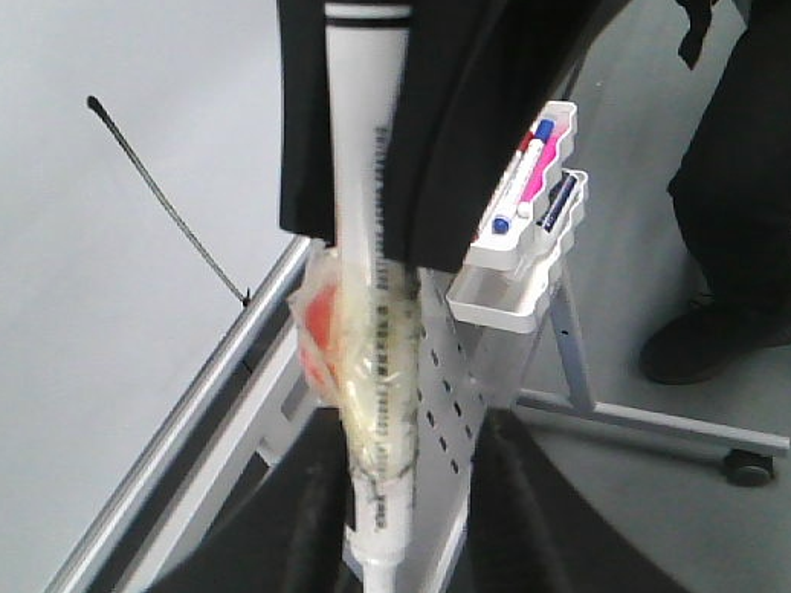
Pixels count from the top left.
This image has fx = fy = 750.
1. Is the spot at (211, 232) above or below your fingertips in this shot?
above
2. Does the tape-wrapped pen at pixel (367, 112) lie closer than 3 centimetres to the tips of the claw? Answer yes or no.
no
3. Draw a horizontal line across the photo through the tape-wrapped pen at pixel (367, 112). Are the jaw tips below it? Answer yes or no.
yes
